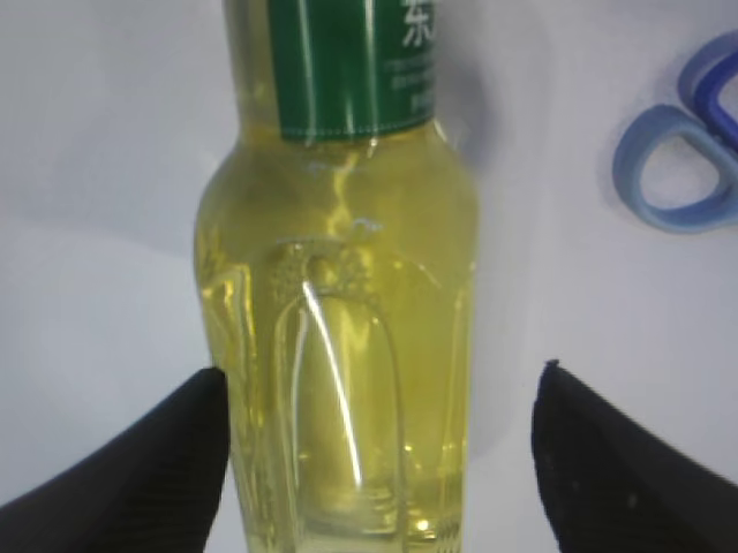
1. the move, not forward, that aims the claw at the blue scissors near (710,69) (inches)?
right 3.1 and up 2.6
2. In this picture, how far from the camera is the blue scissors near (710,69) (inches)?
5.3
